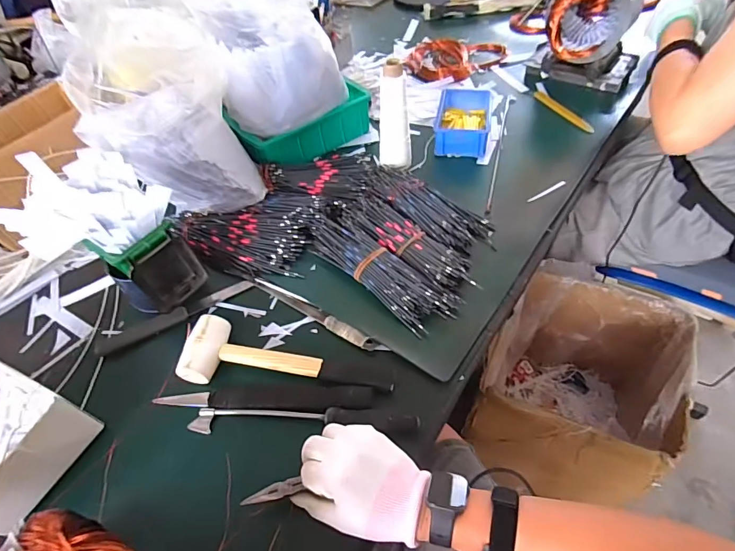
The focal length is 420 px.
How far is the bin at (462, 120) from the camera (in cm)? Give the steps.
Endpoints: (462, 88), (462, 158)
Physical size ≈ 13.2 cm
Size in pixels = 158 − 88 = 70 px
Distance = focal length × physical size / size in pixels = 420 × 13.2 / 70 = 79.2 cm
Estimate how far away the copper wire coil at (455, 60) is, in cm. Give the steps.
Endpoints: (403, 61), (505, 59)
Physical size ≈ 23.9 cm
Size in pixels = √((505 − 403)² + (61 − 59)²) = 102 px
Distance = focal length × physical size / size in pixels = 420 × 23.9 / 102 = 98.4 cm
